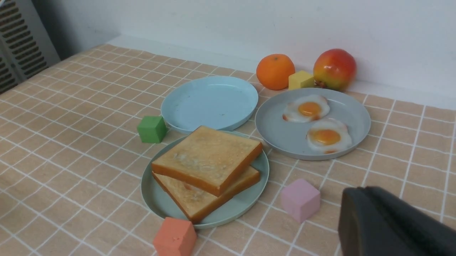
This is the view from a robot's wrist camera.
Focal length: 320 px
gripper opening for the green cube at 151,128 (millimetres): 50
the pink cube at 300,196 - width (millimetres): 48
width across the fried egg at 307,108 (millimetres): 86
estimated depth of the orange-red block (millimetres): 368
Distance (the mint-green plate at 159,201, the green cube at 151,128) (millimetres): 139
